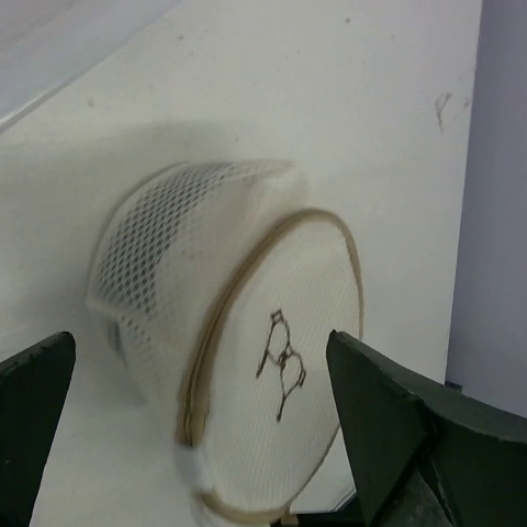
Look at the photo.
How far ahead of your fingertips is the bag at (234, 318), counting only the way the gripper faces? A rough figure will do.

2 centimeters

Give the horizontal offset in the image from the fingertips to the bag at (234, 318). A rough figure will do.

1 centimeter right

